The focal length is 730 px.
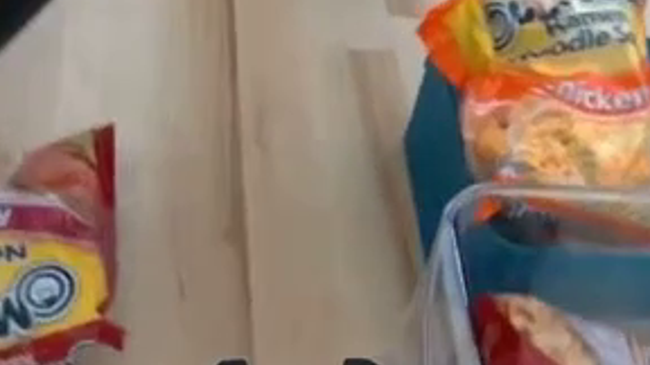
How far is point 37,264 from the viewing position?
0.249 metres

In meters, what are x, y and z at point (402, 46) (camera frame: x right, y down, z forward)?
(0.043, -0.077, 0.442)

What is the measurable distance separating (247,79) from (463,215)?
0.586 feet

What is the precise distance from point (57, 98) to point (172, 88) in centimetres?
5.9

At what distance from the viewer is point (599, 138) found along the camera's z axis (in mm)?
312

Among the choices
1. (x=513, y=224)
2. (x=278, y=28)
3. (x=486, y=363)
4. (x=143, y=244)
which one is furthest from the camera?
(x=278, y=28)

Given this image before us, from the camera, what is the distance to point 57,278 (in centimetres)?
24.7

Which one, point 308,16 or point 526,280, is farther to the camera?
point 308,16

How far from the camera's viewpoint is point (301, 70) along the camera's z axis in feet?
1.349

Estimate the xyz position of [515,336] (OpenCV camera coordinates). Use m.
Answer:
(0.056, 0.046, 0.221)

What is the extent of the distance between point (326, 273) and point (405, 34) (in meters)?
0.174

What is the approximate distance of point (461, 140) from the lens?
1.014ft

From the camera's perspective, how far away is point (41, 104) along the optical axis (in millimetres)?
355

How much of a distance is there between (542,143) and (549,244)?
0.132ft

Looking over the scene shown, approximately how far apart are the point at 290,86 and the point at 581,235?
0.174 m

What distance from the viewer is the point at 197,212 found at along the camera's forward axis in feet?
1.119

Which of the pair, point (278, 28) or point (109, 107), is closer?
point (109, 107)

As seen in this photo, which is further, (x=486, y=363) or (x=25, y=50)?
(x=25, y=50)

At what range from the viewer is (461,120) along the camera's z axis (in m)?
0.311

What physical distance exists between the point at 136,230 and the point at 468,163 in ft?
0.482

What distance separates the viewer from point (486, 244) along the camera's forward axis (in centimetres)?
29.5

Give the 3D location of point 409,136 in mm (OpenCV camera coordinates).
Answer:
(42, -22, 386)

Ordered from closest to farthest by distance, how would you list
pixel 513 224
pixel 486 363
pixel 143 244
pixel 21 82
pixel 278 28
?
pixel 486 363 < pixel 513 224 < pixel 143 244 < pixel 21 82 < pixel 278 28
